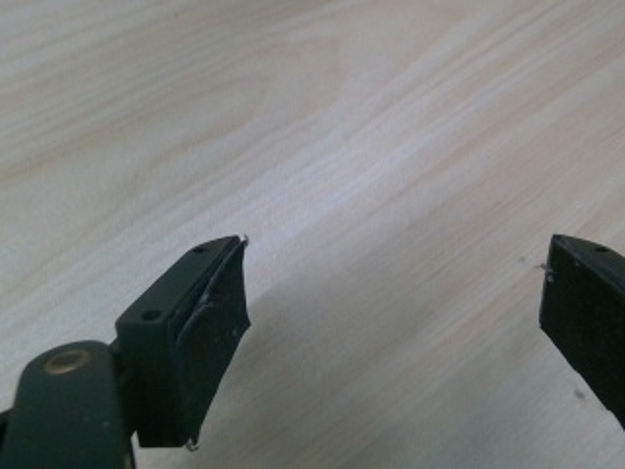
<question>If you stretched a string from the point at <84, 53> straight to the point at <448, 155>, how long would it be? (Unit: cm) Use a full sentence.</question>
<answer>The estimated distance from the point at <448, 155> to the point at <84, 53> is 13.1 centimeters.</answer>
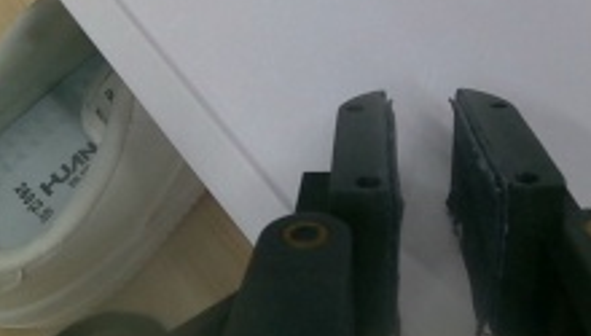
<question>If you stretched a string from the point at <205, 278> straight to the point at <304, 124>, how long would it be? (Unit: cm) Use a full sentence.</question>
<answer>The estimated distance from the point at <304, 124> to the point at <205, 278> is 19.9 centimeters.</answer>
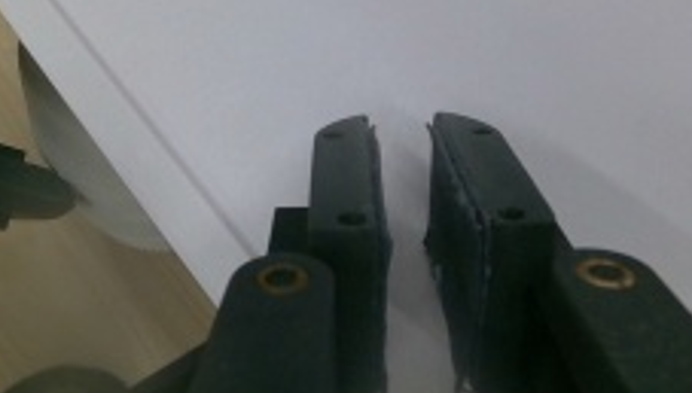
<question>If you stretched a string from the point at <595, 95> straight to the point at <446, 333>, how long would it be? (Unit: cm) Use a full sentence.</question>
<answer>The estimated distance from the point at <446, 333> to the point at <595, 95> is 4.5 centimeters.</answer>
